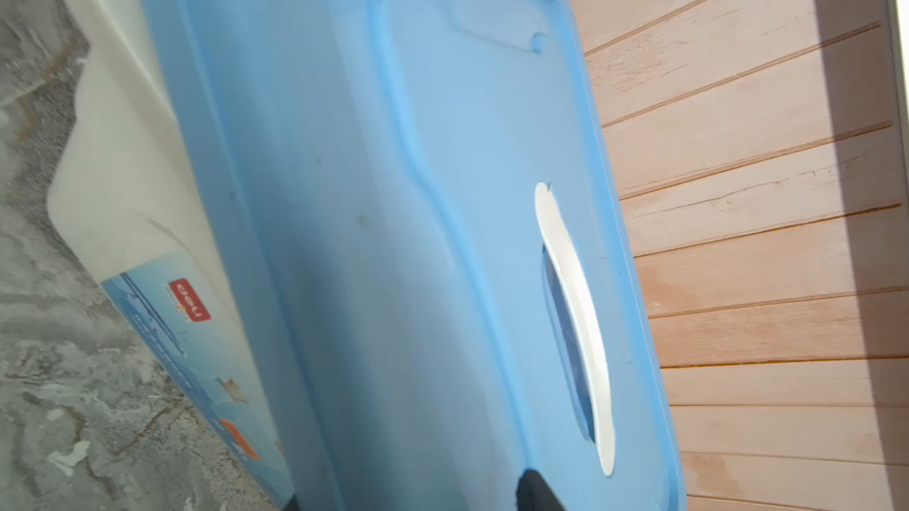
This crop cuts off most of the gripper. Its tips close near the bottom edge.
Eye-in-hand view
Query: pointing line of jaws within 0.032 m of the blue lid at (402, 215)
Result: no
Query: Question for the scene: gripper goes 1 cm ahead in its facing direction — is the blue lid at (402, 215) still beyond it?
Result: yes
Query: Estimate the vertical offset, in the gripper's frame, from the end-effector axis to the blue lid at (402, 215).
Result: 0.053 m up
